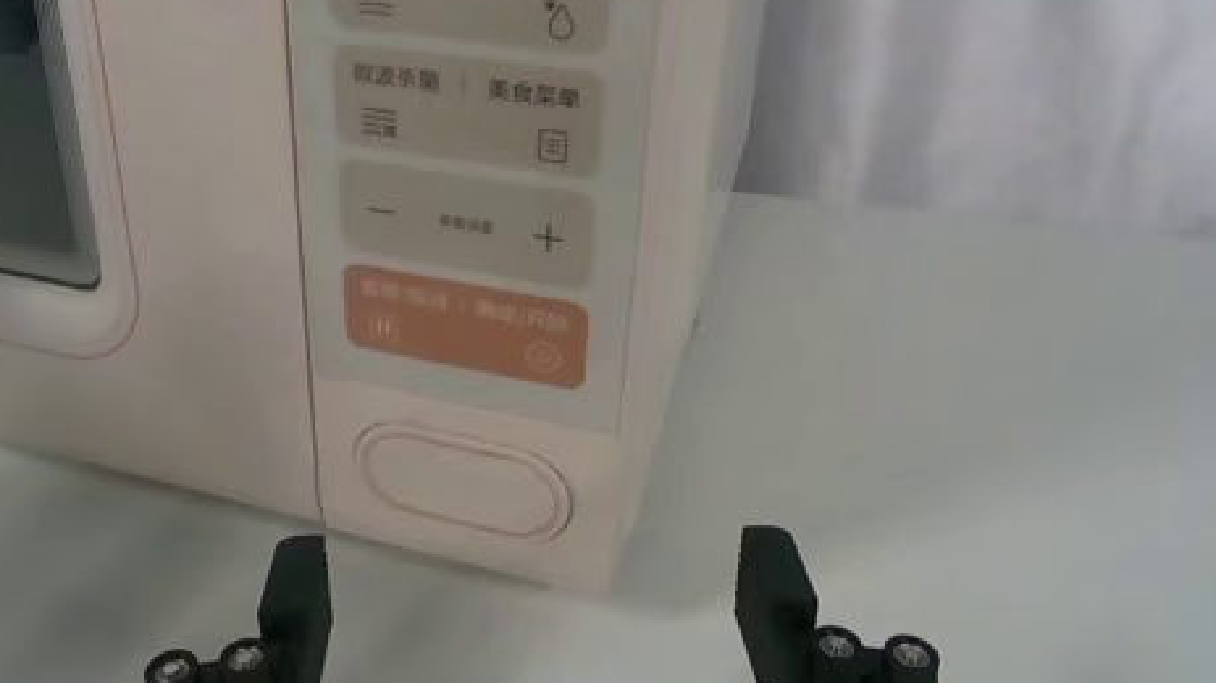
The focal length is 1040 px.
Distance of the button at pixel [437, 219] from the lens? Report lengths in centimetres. 23.6 cm
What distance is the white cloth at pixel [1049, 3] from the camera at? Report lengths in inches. 21.0 in
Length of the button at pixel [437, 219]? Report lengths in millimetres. 59 mm
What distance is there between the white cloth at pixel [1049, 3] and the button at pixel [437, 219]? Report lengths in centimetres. 44.1 cm
